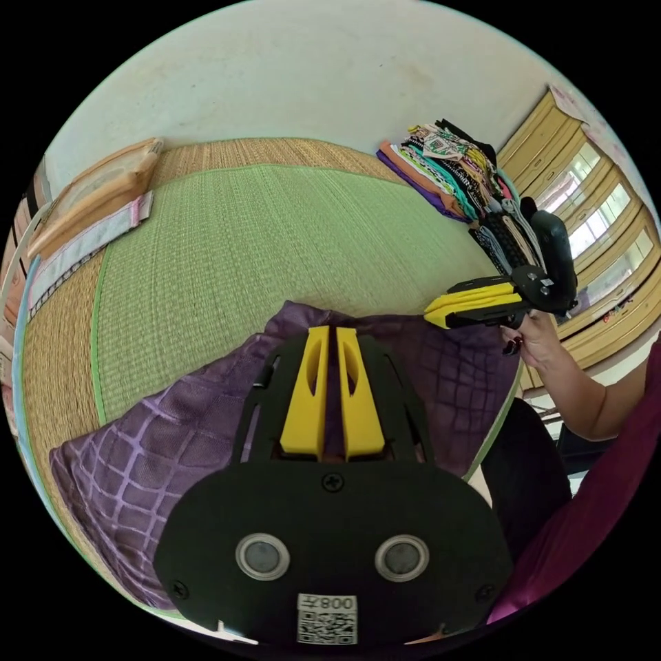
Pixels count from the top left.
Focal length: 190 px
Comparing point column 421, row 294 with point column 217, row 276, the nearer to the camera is point column 217, row 276.
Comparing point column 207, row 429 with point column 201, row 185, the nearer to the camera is point column 207, row 429.
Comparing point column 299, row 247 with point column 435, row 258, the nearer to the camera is point column 299, row 247.
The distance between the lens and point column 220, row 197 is 342 mm.
